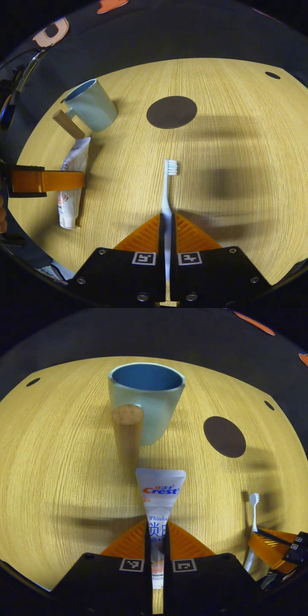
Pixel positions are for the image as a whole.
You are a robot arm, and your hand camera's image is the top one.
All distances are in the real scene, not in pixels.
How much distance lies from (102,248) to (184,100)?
9.79 inches

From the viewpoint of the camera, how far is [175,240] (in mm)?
86

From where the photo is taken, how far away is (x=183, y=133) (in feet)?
0.609

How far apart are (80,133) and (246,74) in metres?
0.395

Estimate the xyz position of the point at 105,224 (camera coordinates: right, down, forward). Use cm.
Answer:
(-6.6, 10.4, 15.1)

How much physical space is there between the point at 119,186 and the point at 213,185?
0.382 ft

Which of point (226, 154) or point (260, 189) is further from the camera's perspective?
point (226, 154)

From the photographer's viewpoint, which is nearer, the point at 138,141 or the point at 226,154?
the point at 226,154

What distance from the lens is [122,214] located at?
15.3 cm

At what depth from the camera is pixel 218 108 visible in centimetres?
19.2

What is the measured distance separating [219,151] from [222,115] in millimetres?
72

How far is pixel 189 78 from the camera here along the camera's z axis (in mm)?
257

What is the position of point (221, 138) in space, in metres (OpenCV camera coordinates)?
(0.089, -0.024, 0.164)

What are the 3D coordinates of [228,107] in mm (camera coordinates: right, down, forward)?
(118, -86, 187)

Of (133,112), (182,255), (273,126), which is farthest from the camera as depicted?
(133,112)

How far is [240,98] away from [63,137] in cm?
39.5

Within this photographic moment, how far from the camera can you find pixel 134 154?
19.2 cm

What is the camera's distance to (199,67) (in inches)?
11.18

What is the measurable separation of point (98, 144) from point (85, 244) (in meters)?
0.187

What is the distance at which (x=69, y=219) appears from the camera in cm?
14.5

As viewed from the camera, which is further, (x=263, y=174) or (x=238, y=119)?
(x=238, y=119)

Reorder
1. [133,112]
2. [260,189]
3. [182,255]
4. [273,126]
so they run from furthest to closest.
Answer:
[133,112], [273,126], [260,189], [182,255]

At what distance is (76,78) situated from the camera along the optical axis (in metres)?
0.473
